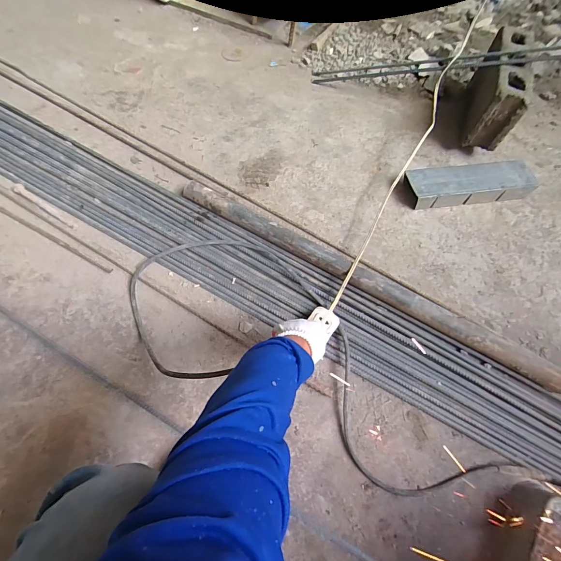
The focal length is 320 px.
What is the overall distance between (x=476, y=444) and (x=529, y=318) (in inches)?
12.96

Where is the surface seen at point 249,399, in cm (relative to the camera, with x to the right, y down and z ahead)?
(-2.6, 10.2, 27.7)

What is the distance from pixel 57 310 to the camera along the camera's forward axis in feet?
2.277

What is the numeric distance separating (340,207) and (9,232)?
0.827m

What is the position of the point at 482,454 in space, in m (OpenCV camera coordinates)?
(0.372, 0.320, 0.592)

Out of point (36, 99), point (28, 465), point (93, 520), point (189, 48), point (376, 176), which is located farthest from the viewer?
point (189, 48)

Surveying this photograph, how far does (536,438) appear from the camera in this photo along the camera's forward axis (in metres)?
0.602

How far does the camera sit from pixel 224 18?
1268 mm

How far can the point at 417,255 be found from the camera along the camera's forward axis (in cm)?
80.8

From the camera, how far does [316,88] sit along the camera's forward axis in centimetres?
110.3

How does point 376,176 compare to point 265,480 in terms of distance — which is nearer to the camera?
point 265,480

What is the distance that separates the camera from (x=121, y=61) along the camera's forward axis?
3.732ft

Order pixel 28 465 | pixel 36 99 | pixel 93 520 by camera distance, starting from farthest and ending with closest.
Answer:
pixel 36 99 > pixel 28 465 > pixel 93 520

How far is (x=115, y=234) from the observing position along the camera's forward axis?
2.571 feet

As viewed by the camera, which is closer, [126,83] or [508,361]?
[508,361]

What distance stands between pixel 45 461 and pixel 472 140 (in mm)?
1267

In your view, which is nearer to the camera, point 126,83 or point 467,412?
point 467,412

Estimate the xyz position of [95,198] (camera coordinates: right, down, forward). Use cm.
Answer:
(-47.7, -21.3, 83.0)

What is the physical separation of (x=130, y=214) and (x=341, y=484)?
75.8 centimetres

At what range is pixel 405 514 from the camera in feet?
1.810

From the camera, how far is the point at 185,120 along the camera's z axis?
39.45 inches

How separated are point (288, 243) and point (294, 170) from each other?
0.934ft

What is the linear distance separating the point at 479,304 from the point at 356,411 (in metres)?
0.391
